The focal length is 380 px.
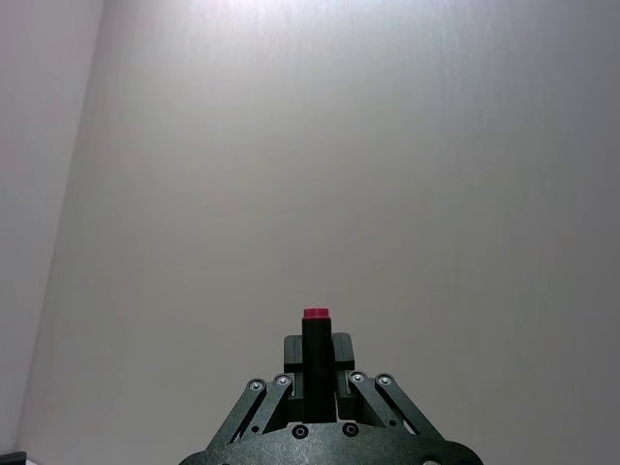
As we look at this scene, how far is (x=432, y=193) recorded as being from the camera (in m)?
0.410

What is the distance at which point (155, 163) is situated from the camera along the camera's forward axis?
2.150 ft

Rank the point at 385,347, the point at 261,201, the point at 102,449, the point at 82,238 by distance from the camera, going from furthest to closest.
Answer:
the point at 82,238
the point at 102,449
the point at 261,201
the point at 385,347

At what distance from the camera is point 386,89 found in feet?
1.523

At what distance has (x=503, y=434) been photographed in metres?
0.333

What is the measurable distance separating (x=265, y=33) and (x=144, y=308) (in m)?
0.469

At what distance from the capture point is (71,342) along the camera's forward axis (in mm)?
671

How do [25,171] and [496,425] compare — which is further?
[25,171]

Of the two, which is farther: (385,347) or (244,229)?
(244,229)

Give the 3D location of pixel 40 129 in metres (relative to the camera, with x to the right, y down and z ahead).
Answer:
(-0.486, -0.188, 0.685)

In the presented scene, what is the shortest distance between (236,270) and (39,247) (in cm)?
43.5

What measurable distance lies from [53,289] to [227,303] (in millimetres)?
438

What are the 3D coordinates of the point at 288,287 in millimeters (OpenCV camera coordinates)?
(-25, 67, 474)

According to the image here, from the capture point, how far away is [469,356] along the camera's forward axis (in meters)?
0.359

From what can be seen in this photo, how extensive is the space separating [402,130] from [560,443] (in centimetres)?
33.6

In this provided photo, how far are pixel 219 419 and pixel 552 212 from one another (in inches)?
17.50

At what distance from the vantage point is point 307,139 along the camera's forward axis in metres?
0.506

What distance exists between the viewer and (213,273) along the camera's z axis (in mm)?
538

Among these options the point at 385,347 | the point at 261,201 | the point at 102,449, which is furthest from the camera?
the point at 102,449

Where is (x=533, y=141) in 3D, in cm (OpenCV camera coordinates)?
(22.0, -8.9, 37.1)

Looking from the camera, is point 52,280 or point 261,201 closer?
point 261,201

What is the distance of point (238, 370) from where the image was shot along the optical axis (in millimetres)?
484

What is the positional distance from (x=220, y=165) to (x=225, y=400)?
0.331 meters
